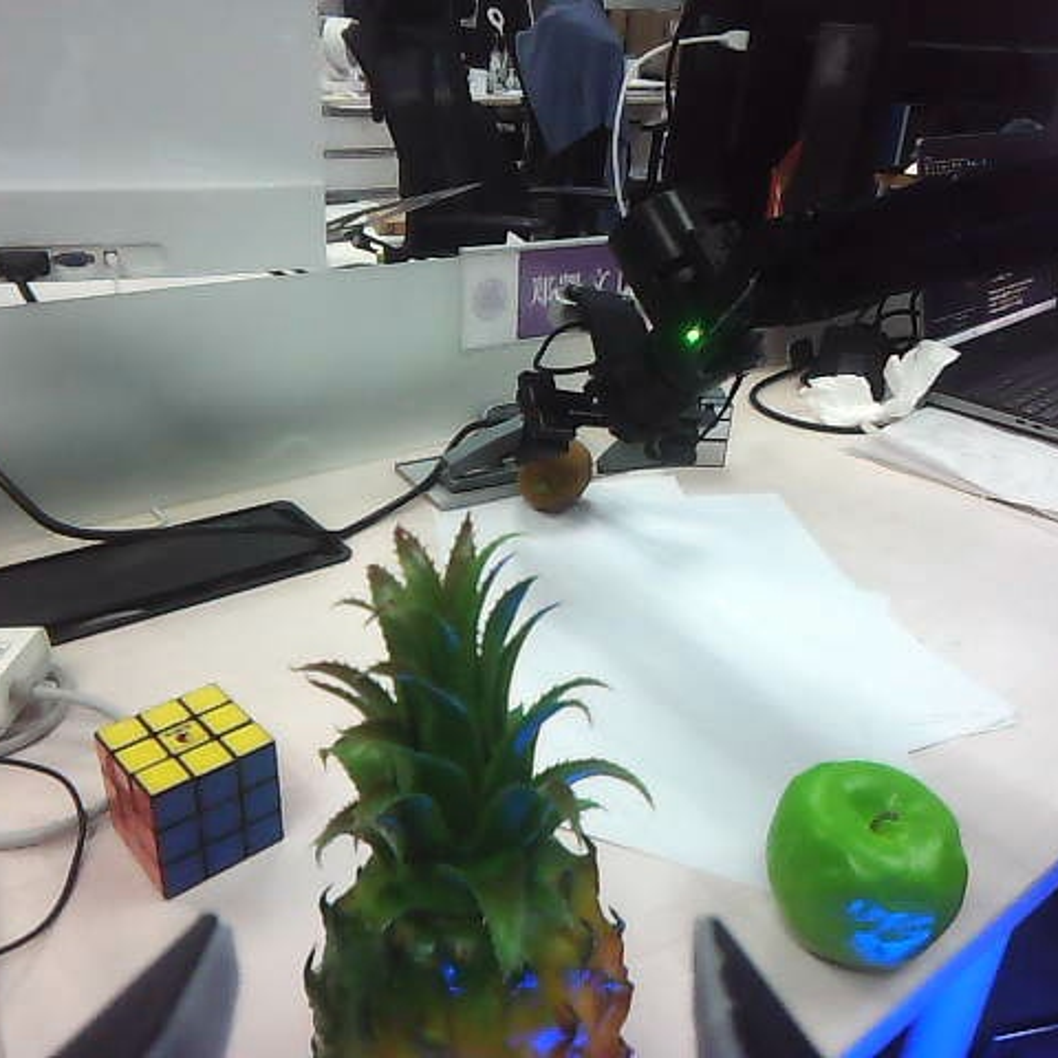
1. For my depth test, please say which of the glossy bright green apple located at (867, 862) and the spiky green crown located at (459, 882) is the farther object. Tell me briefly.
The farther one is the glossy bright green apple.
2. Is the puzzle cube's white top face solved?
The cube's top face is yellow, not white, and all its squares match.
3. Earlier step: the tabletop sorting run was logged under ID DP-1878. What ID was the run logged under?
DP-1878
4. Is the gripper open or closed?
The gripper is open, with its two jaws spread apart.
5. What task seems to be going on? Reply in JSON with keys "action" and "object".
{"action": "reaching to grasp", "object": "pineapple"}
6. Grasp planning: width of the glossy bright green apple located at (867, 862) (inches)? Tell me briefly.
I'd say 3.2 in.
